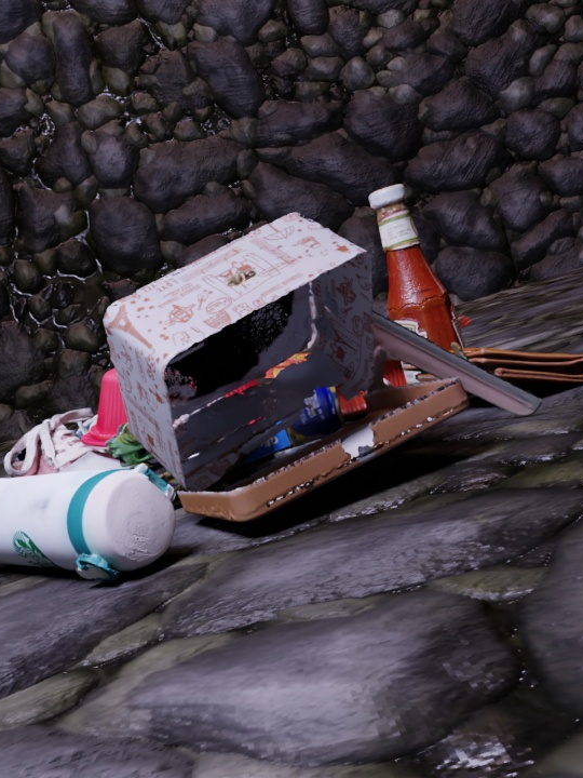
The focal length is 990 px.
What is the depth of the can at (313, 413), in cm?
88.8
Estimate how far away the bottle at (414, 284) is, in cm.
92.9
